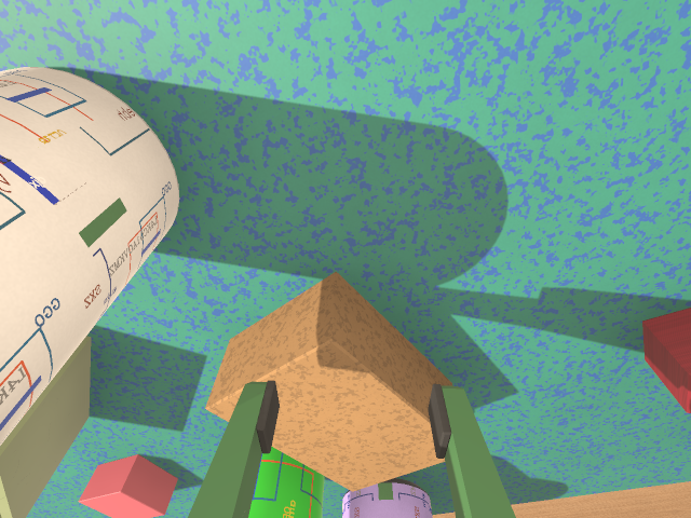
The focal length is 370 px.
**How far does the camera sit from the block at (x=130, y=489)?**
238 millimeters

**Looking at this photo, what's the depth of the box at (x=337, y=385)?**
138 millimeters

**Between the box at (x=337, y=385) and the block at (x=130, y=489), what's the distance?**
199 millimeters

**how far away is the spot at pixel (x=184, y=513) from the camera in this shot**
312 millimeters

